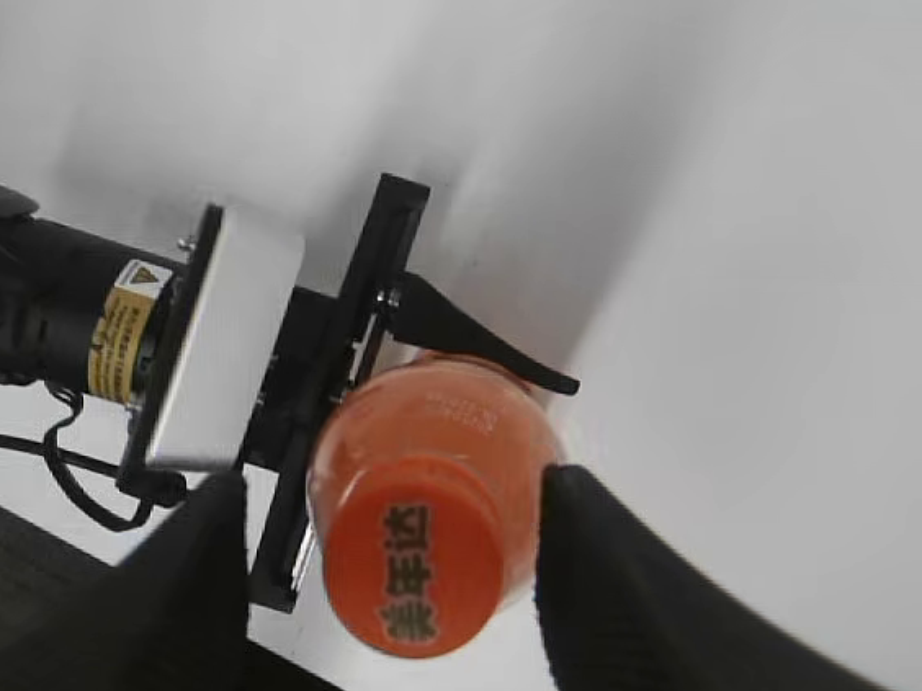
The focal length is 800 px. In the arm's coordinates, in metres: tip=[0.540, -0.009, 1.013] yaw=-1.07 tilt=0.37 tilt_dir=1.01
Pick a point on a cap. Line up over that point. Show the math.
Cap: at (411, 561)
Where the gripper would land: (395, 530)
Offset right in the image: about 0.002 m
Offset up in the image: about -0.005 m
Image right, in the arm's axes = (cos(yaw), sin(yaw)) = (cos(-1.07), sin(-1.07)) = (0.480, -0.877)
Image up, in the arm's axes = (-sin(yaw), cos(yaw)) = (0.877, 0.480)
Move = offset right * image right + offset up * image up = 0.002 * (0.480, -0.877) + (-0.005) * (0.877, 0.480) = (-0.003, -0.004) m
New position = tip + move = (0.540, -0.009) + (-0.003, -0.004) = (0.537, -0.013) m
Distance to move = sqrt((-0.003)^2 + (-0.004)^2) = 0.005 m
Already lined up (within 0.02 m)? 0.005 < 0.02, so yes
